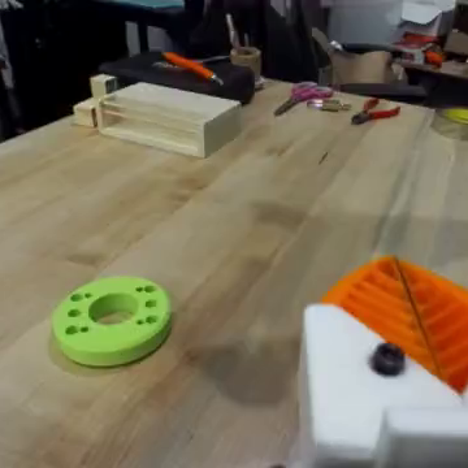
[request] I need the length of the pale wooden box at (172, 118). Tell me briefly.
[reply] 21 centimeters, roughly.
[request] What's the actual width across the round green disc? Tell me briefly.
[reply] My estimate is 9 centimeters.
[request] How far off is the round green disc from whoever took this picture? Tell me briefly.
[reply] About 39 centimeters.
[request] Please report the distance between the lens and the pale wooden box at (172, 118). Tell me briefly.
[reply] Around 67 centimeters.
